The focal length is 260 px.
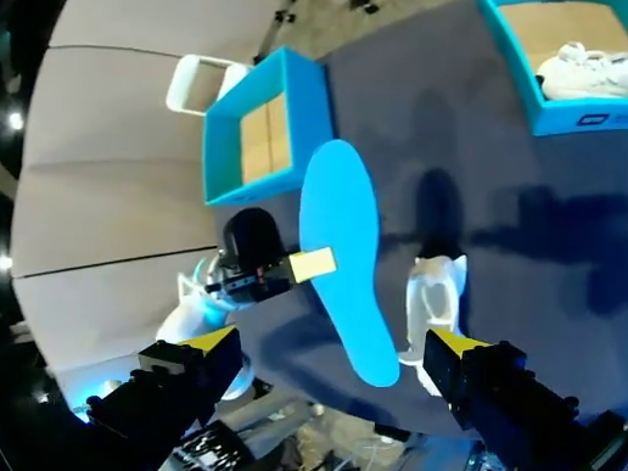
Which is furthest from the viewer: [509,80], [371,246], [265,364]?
[265,364]

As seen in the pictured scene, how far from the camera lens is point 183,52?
4.411 ft

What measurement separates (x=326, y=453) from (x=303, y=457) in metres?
0.508

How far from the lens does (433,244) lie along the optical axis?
433mm

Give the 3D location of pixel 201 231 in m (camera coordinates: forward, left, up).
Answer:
(1.672, 0.788, 0.027)

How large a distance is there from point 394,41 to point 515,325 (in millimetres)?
622

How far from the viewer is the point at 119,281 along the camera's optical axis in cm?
121.7

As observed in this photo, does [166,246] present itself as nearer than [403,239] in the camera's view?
No

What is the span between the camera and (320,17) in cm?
142.9

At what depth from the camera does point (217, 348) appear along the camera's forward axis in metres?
0.087

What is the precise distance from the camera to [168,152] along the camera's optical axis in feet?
5.353

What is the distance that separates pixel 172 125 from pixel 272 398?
2150 mm

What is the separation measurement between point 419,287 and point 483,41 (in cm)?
48.9

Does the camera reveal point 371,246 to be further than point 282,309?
No

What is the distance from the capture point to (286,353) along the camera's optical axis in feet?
2.435

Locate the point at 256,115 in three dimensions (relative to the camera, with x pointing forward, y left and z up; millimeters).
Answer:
(724, 185, 374)

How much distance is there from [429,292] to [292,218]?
0.388m

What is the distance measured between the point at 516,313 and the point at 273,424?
1808mm

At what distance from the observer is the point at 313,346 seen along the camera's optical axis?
2.168 feet

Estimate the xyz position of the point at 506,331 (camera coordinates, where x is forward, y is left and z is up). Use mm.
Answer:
(342, -344, -175)

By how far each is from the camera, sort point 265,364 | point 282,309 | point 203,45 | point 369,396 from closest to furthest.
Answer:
point 369,396 < point 282,309 < point 265,364 < point 203,45

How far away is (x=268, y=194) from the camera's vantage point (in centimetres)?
67.2

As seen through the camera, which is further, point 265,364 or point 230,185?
point 265,364
